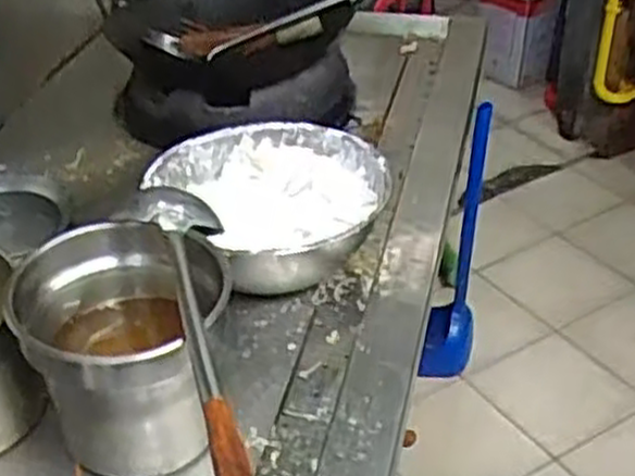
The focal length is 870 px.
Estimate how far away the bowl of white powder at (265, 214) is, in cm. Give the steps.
Opposite edges: (140, 187), (391, 187)
True span: about 36.4 cm
Span in the image = 391 - 140 = 251 px
Distance from the camera = focal length * true span / span in the image = 870 * 36.4 / 251 = 126.2 cm
